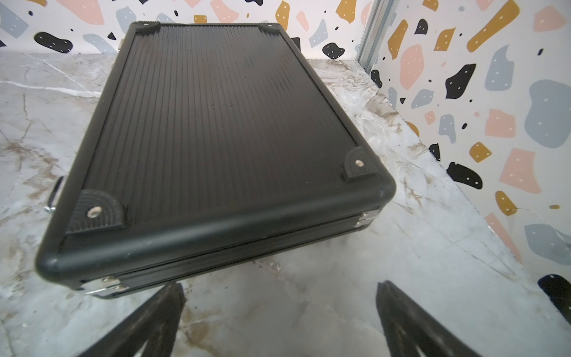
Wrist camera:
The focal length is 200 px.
Question: Report the depth value at the spot at (x=506, y=330).
Answer: 14 cm.

Question: Between the spot at (x=160, y=171) and the spot at (x=66, y=67), which is at greater depth?
Answer: The spot at (x=66, y=67).

Question: Report the point-to-point distance between the spot at (x=390, y=240) and the spot at (x=160, y=171).
Answer: 18 cm.

Question: From the viewpoint of this shot, is the spot at (x=390, y=240) under 7.3 cm away? Return a boolean.
Answer: False

Question: If you measured from the camera, how much farther would the spot at (x=54, y=167) be than the spot at (x=324, y=210)?
Answer: 6 cm.

Question: What's the straight distance from the spot at (x=66, y=67) over to the spot at (x=54, y=167)?
Answer: 20 cm.

Question: What distance is the spot at (x=324, y=208) from the camera at?
Answer: 12 cm.

